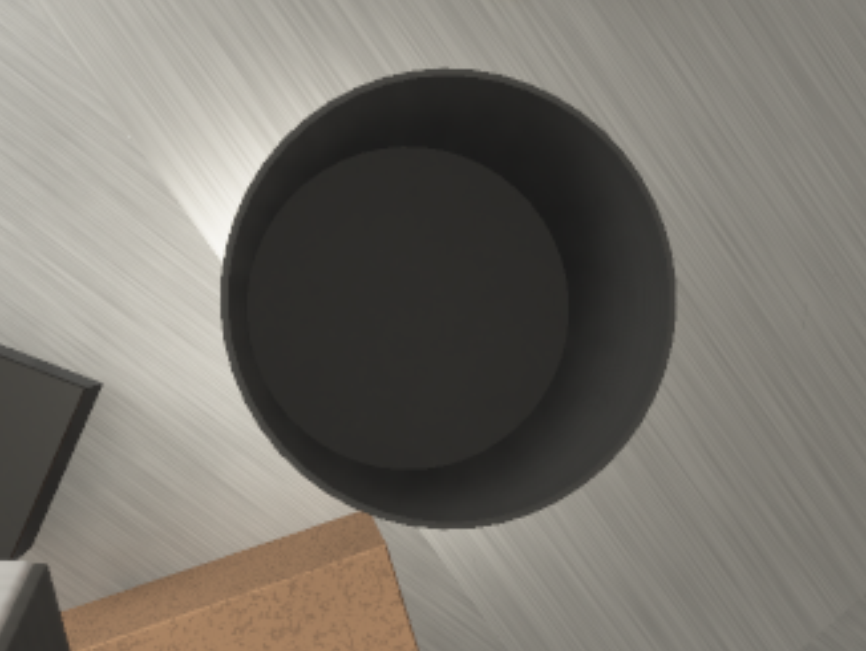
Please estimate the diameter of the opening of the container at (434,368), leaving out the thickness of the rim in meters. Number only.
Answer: 0.128
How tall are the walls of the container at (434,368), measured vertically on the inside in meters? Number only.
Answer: 0.113
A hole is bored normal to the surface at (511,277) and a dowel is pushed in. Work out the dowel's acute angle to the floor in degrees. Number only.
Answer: 90
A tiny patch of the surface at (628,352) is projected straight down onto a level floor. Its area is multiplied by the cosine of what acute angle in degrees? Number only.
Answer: 89
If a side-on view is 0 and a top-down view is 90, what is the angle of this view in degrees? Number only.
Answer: 82
